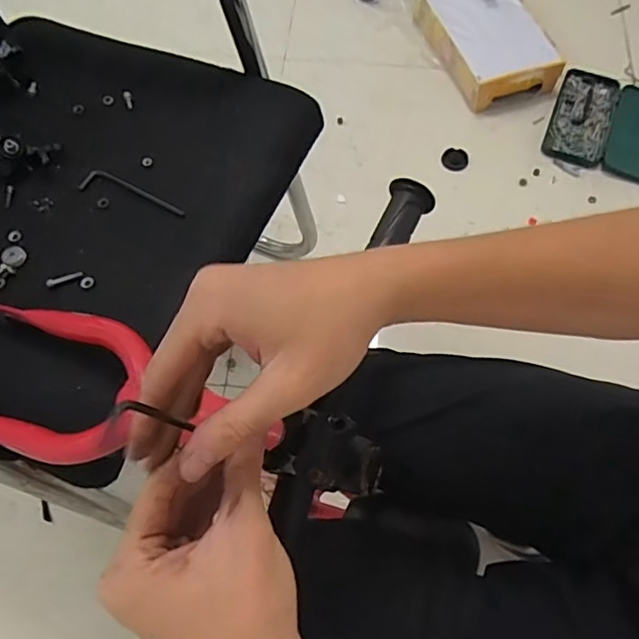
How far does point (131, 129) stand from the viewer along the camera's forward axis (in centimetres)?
62.7

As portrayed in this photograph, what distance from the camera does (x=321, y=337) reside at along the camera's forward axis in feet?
0.827

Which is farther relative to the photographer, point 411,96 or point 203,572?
point 411,96

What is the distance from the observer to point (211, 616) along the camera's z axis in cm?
24.4

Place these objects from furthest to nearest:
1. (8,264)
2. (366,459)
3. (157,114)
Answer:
1. (157,114)
2. (8,264)
3. (366,459)

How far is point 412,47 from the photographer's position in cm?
132.3

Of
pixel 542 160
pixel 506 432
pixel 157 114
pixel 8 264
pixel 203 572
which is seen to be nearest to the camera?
pixel 203 572

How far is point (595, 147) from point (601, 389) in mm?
896

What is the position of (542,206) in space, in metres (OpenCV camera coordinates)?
(0.455, -0.229, 1.140)

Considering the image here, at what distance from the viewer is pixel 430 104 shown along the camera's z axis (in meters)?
1.224

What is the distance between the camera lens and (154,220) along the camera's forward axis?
575 millimetres

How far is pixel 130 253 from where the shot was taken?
0.562m

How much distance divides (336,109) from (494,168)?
35.4 cm

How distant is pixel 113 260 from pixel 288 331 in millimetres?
368

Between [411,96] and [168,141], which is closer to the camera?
[168,141]

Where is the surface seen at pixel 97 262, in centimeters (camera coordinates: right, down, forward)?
(-21.7, -5.5, 55.9)

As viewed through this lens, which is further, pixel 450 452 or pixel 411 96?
pixel 411 96

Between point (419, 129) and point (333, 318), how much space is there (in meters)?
1.048

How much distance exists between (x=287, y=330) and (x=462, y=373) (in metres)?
0.256

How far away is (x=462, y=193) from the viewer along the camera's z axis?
1137mm

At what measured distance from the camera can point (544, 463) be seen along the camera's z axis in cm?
42.8

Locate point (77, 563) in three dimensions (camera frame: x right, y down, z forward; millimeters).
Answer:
(-394, 399, 933)

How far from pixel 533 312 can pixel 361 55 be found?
46.19 inches
